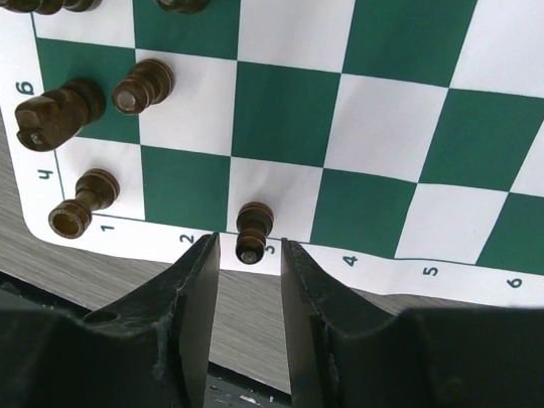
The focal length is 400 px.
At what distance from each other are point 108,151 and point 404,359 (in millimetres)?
150

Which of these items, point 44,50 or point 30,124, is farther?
point 44,50

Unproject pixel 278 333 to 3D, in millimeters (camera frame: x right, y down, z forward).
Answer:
(3, 68, 208)

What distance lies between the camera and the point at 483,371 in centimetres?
3.2

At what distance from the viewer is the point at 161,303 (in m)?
0.08

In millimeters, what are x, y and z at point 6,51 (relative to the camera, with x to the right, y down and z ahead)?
(-99, -57, 141)

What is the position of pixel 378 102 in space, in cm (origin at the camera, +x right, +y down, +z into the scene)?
(3.8, -3.6, 14.2)

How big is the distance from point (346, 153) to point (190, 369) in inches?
3.89

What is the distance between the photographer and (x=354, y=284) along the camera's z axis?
18.5 centimetres

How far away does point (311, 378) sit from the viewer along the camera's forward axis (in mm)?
68

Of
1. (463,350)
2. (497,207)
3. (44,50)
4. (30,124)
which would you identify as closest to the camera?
(463,350)

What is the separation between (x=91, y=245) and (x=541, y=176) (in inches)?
7.64

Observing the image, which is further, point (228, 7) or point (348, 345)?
point (228, 7)

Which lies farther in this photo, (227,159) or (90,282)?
(90,282)

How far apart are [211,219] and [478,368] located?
147 millimetres

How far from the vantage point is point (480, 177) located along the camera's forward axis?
15.5 centimetres

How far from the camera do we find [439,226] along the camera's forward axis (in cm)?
16.7

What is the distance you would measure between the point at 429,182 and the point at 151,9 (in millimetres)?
121

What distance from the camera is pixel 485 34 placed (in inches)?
5.09

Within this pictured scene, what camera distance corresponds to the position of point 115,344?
0.04 meters

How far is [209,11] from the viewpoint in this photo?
0.427 feet

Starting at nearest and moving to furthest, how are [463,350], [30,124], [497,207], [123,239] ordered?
[463,350]
[30,124]
[497,207]
[123,239]

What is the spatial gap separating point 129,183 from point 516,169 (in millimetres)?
154
